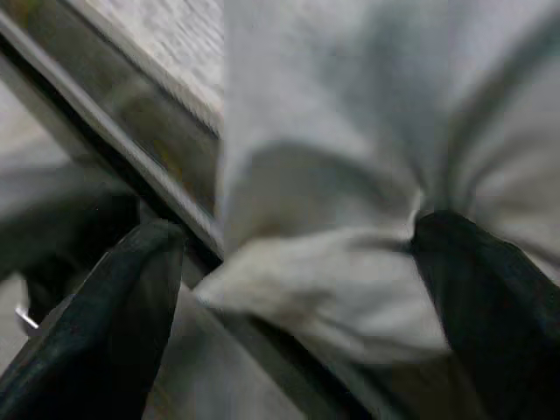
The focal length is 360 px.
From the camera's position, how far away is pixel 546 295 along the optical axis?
65 millimetres

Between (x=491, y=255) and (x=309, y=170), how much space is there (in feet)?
0.150

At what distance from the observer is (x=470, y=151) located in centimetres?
8.6

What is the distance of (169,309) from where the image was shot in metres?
0.091

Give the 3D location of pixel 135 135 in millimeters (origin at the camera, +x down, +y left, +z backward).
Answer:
(-52, 106, -264)

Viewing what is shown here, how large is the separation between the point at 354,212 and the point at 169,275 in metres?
0.050

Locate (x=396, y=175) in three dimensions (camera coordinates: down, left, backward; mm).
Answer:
(-8, -30, -92)

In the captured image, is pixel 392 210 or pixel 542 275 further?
pixel 392 210

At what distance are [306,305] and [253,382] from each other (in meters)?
0.541

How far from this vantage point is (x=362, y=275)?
0.094m

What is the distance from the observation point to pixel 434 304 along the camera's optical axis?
8.7 cm

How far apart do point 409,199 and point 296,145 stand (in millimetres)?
33

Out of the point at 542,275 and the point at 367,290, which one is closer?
the point at 542,275

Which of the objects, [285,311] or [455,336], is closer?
[455,336]

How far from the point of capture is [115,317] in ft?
0.201

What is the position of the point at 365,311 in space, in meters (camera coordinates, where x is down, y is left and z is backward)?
(0.028, -0.023, -0.094)

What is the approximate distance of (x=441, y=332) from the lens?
8.7 centimetres

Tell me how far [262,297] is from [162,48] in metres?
0.202

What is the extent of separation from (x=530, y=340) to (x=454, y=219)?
27 millimetres

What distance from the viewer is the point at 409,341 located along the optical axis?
0.094 meters

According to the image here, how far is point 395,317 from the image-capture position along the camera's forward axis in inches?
3.63
